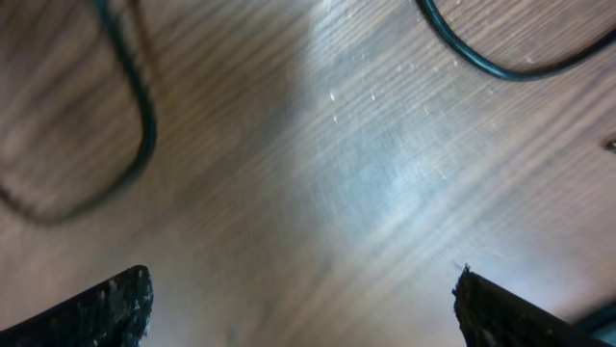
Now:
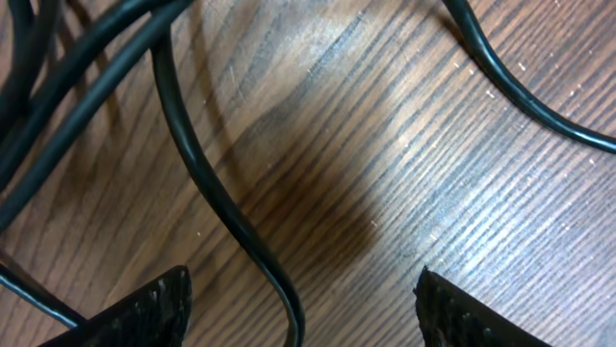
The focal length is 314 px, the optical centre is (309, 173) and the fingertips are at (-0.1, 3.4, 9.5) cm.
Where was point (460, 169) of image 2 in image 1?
[365, 43]
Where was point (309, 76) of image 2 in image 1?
out of view
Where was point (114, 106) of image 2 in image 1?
out of view
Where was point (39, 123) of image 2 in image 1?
out of view
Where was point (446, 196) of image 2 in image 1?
[348, 65]
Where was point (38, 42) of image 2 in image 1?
out of view
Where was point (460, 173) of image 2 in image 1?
[364, 48]
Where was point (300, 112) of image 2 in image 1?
out of view
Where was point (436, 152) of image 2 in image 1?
[350, 23]
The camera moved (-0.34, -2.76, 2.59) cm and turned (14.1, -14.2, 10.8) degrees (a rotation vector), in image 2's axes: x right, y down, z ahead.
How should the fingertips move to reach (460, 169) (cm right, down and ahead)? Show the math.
Same point in image 1: (365, 43)
Lens distortion: small
With the camera's turn undone = (365, 43) rotated by (-14.1, 14.2, -10.8) degrees = (424, 106)
Shift in y = 106 - 169 = -63 px
Pixels from centre = 106 - 173 = -67 px
Depth = (focal length * move down - pixels from centre * move ahead) / shift = (314 * (-2.76) - (-67) * 2.59) / (-63) = (-866.64 - (-173.53)) / (-63) = -693.11 / (-63) = 11.0 cm
Right of the camera = (x - centre x) * depth / focal length = (460 - 309) * 11.0 / 314 = 5.3 cm
Down from the camera = (y - centre y) * depth / focal length = (169 - 173) * 11.0 / 314 = -0.1 cm
From the fingertips = (right, down, depth) - fingertips = (5.3, -0.1, 11.0) - (-0.1, 3.4, 9.5) = (5.4, -3.5, 1.5) cm
Between the fingers? no
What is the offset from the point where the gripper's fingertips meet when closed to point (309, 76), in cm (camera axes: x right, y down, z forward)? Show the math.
Same point in image 1: out of view, so can't triangulate
Depth ≈ 10.4 cm
Right of the camera = (x - centre x) * depth / focal length = (309 - 309) * 10.4 / 314 = 0.0 cm
Down from the camera = (y - centre y) * depth / focal length = (76 - 173) * 10.4 / 314 = -3.2 cm
From the fingertips = (right, down, depth) - fingertips = (0.0, -3.2, 10.4) - (-0.1, 3.4, 9.5) = (0.1, -6.6, 0.9) cm
Between the fingers? no
